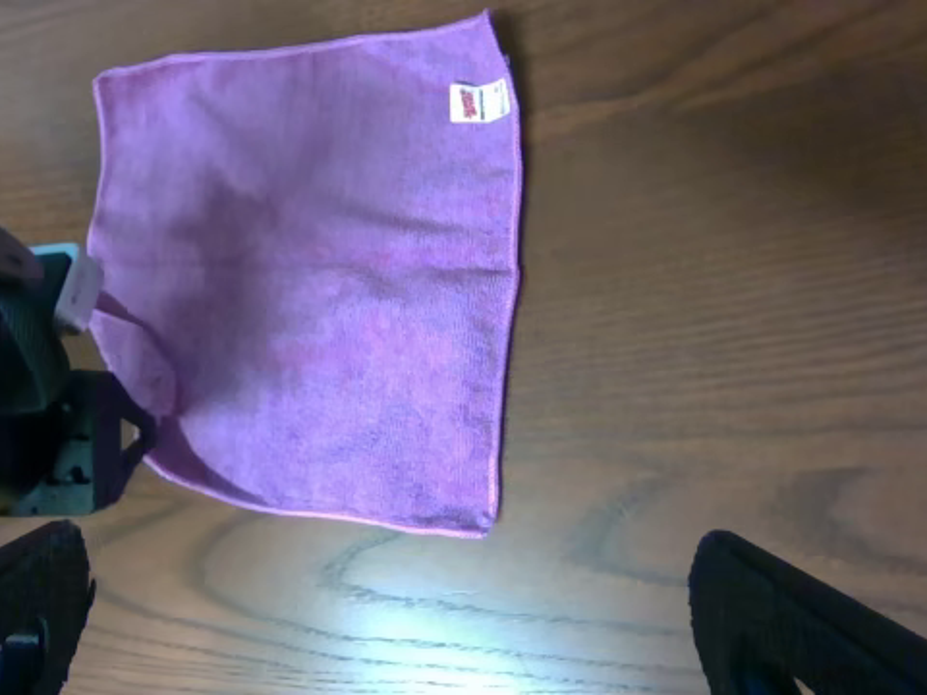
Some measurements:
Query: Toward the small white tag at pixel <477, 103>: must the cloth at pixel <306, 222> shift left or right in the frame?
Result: Right.
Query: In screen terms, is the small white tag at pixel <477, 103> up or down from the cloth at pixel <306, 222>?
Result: Up.
